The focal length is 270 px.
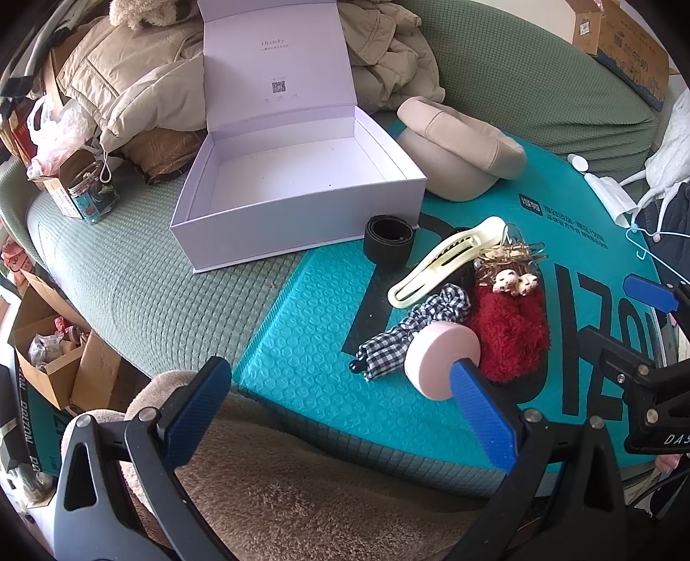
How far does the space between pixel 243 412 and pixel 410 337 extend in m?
0.126

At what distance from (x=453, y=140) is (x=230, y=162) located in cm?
30.8

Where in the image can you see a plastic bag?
[56,130]

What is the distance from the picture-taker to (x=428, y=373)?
144mm

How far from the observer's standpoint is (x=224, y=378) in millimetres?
99

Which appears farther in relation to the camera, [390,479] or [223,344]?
[223,344]

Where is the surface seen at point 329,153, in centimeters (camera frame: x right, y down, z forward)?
(-1.6, -17.6, 34.7)

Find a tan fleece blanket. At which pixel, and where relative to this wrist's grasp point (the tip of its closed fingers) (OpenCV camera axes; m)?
(302, 483), offset (-0.023, 0.085, -0.011)

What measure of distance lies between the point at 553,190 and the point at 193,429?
0.543m

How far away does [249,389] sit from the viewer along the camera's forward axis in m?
0.167

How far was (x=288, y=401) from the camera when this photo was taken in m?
0.162

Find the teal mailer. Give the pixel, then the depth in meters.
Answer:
(310,328), 0.195 meters

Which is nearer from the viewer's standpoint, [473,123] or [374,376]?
[374,376]

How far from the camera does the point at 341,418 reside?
156 millimetres

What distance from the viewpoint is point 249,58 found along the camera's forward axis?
28.1 cm

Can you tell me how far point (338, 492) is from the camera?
0.402 feet

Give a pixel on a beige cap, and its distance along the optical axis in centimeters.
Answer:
(461, 160), 26.9 centimeters

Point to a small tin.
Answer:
(92, 201)

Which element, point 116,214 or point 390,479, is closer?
point 390,479

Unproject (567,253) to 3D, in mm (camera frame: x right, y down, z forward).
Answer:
(292, -33, 249)

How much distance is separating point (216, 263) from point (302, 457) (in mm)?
180

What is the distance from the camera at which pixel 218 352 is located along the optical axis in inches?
7.44
